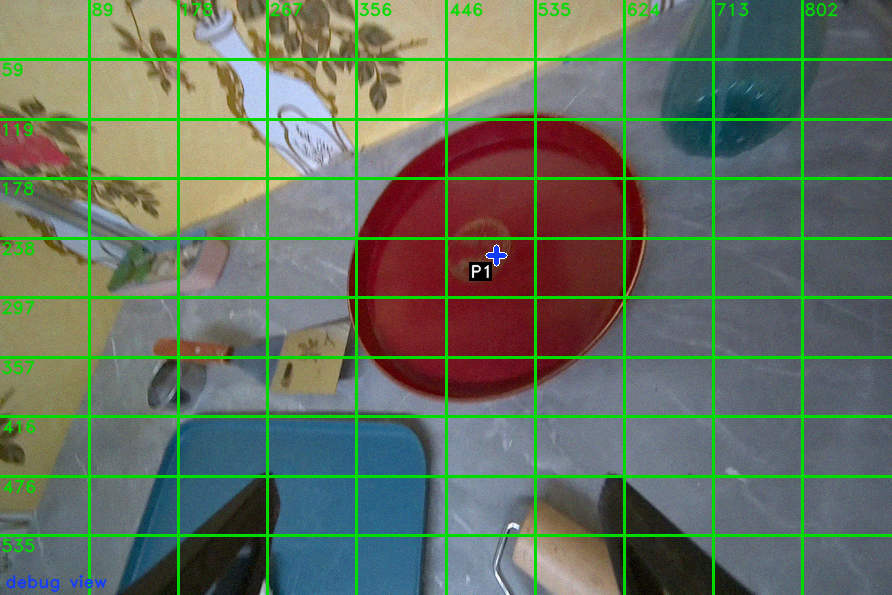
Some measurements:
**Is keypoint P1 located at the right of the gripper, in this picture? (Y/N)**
Y.

